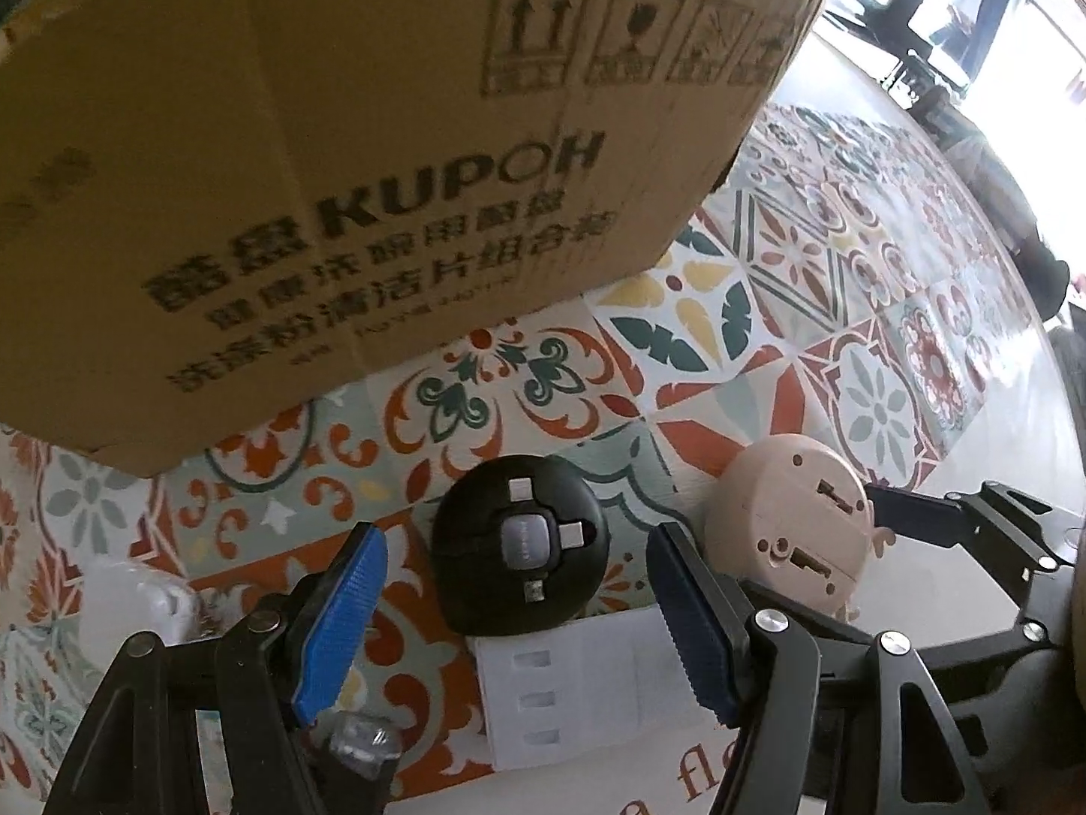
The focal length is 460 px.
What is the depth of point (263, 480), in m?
0.148
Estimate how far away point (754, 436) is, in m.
0.176
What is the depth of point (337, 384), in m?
0.153
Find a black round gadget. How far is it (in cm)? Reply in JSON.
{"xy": [519, 546], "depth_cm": 12.6}
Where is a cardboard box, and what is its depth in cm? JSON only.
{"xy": [273, 149], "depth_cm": 5.7}
